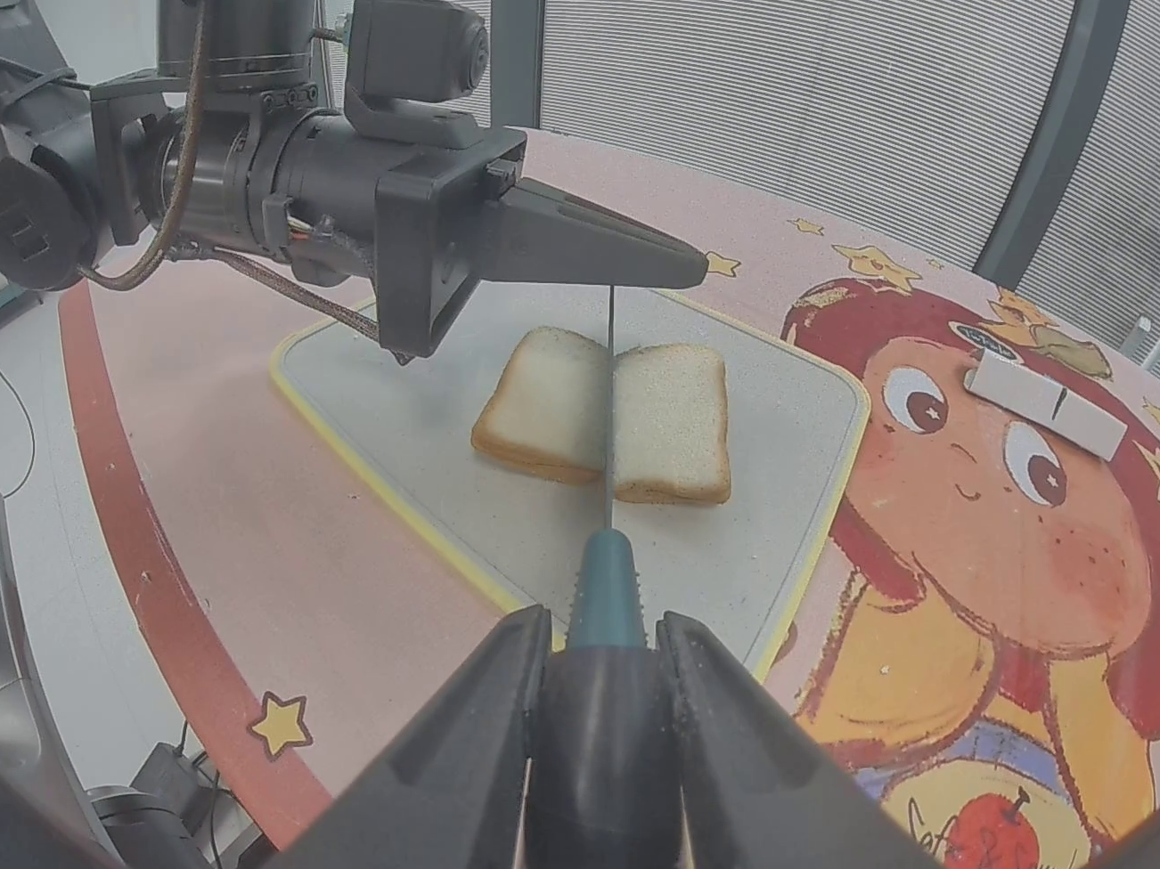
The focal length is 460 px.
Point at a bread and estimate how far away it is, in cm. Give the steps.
Pixel: (662, 424)
Edges: (613, 424), (728, 424)
Span in pixels = 728 - 613 = 115 px
Physical span ≈ 4.6 cm
Depth = focal length * physical span / span in pixels = 460 * 4.6 / 115 = 18.4 cm
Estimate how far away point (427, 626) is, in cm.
12.5
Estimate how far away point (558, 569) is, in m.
0.143
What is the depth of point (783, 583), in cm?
14.5
